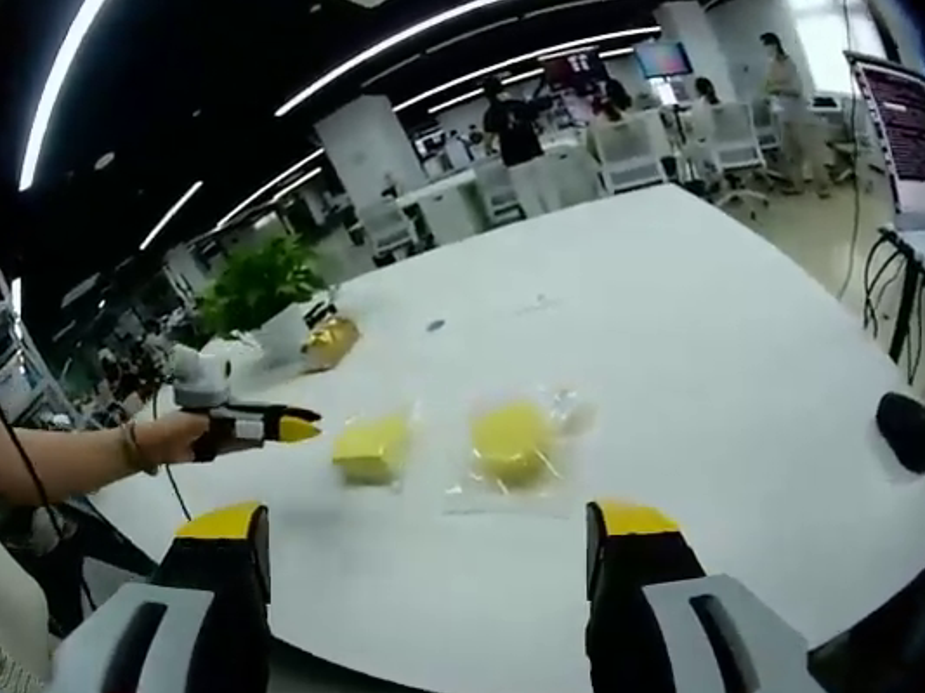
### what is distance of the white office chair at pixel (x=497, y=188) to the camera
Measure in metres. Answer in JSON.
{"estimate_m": 3.002}

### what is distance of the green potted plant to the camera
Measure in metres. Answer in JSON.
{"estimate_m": 0.844}

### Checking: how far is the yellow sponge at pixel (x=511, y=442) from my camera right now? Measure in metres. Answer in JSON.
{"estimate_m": 0.351}

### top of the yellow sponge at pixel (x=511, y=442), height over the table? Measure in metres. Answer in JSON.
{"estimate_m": 0.043}

